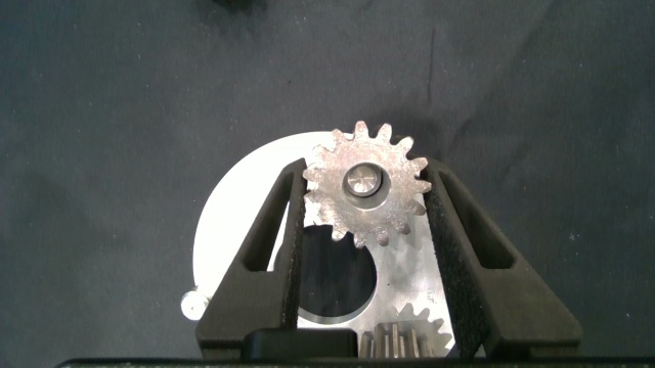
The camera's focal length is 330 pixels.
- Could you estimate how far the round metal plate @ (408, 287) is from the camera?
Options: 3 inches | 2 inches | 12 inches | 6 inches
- 6 inches
